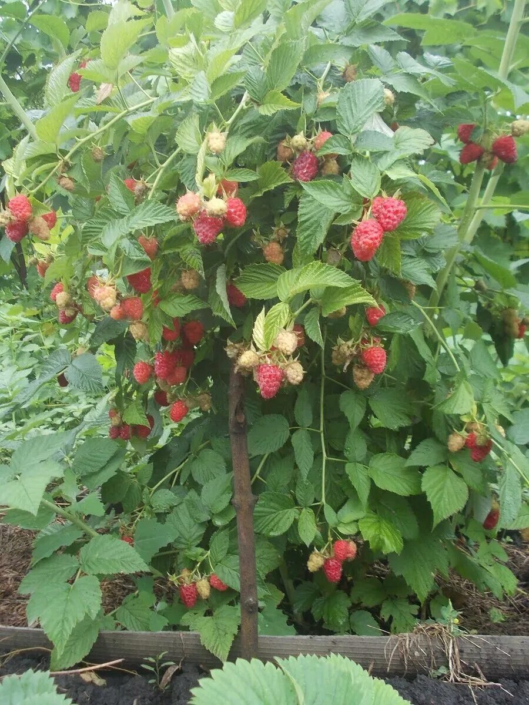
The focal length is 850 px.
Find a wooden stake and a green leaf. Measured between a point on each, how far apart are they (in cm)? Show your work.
Wooden stake: at (243, 516), depth: about 85.5 cm
Green leaf: at (64, 607), depth: about 83.2 cm
Difference across the image: about 19.4 cm
Depth difference = 85.5 - 83.2 = 2.3 cm
Total distance = sqrt(difference across the image^2 + depth difference^2) = sqrt(19.4^2 + 2.3^2) = 19.5 cm
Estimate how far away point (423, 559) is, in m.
0.96
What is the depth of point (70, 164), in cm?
82.1
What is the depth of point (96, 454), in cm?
97.0
